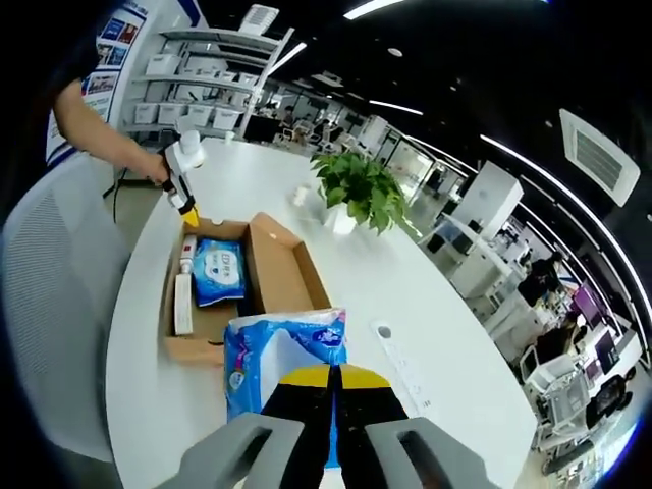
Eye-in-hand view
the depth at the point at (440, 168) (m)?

5.534 metres

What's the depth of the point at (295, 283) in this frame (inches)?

18.4 inches

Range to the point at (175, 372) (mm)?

232 millimetres

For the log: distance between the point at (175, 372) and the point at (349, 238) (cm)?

71.3 centimetres

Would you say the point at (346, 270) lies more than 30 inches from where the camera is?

no

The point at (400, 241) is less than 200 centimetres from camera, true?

yes

